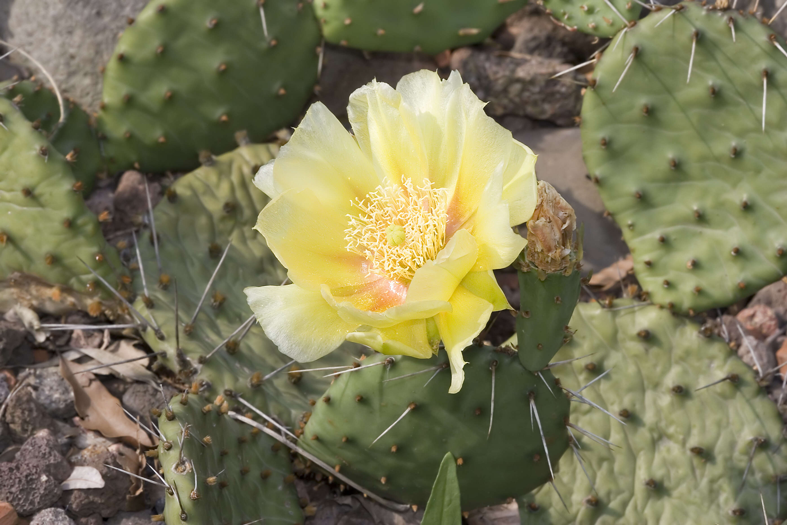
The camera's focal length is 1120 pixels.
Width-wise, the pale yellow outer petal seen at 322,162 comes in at 25 mm.
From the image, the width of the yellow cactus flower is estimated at 77 mm.
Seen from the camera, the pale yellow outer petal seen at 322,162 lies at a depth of 276 mm.
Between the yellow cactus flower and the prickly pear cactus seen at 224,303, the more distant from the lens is the prickly pear cactus.
